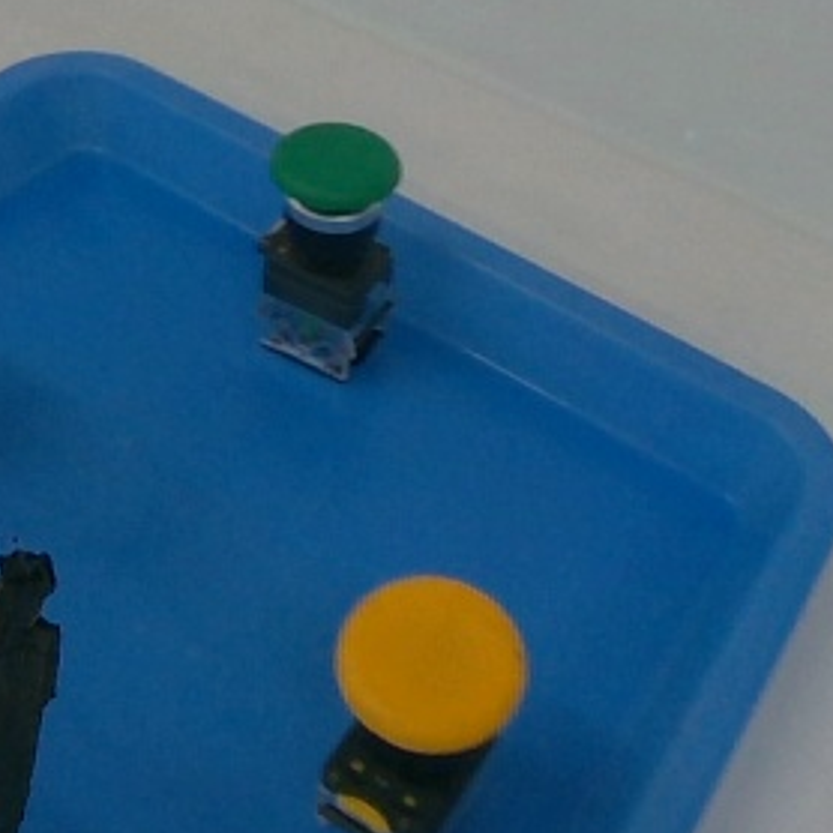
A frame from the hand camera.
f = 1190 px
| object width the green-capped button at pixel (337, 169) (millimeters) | 37 |
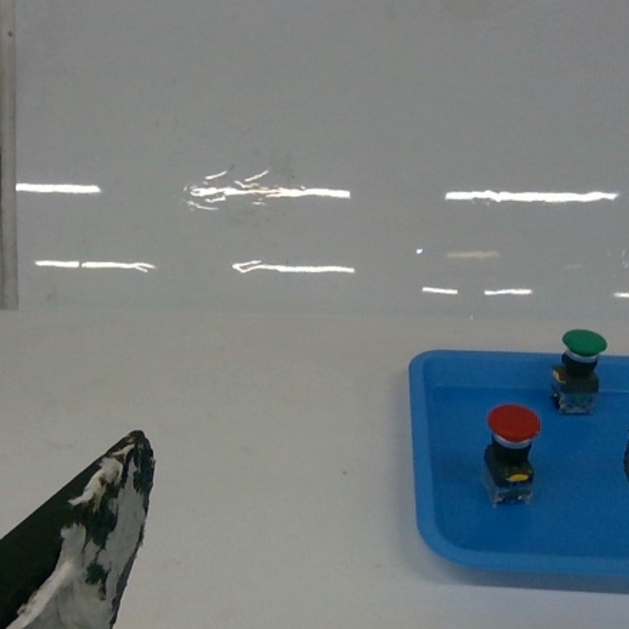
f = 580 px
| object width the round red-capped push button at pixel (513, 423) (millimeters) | 37 |
